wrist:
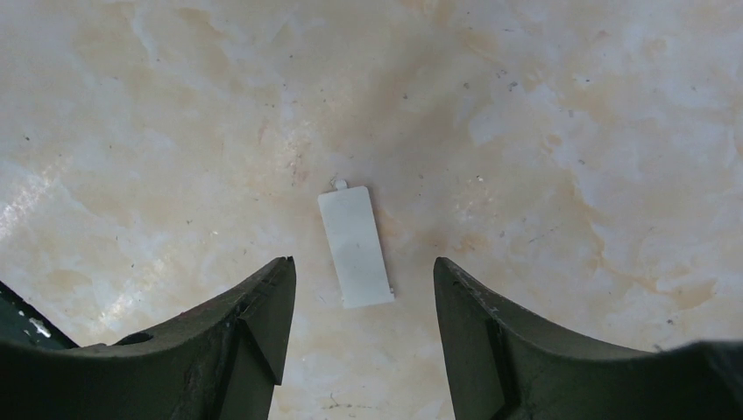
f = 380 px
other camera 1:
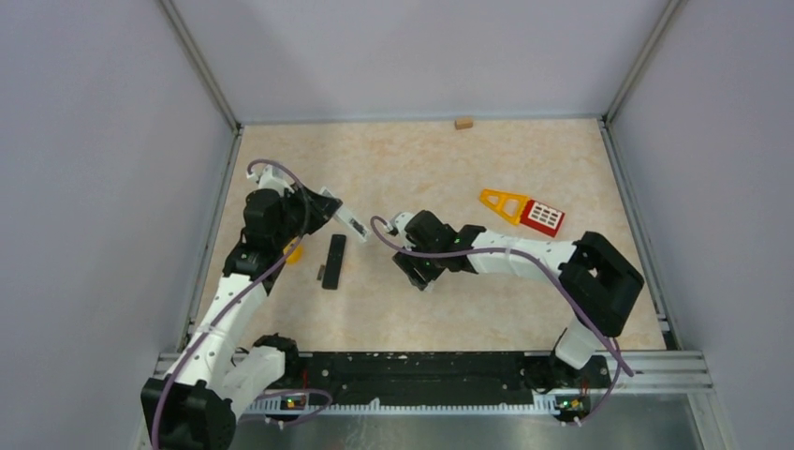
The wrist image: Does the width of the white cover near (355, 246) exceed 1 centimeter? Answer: Yep.
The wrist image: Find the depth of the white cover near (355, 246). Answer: About 18.5 centimeters.
